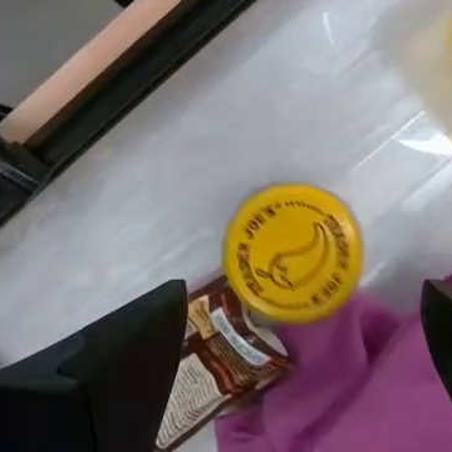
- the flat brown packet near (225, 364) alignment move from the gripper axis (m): 0.04 left, 0.10 down
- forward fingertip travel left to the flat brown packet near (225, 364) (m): 0.10
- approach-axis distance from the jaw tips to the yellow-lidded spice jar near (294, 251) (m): 0.12
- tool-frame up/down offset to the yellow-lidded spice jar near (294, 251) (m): 0.04 down
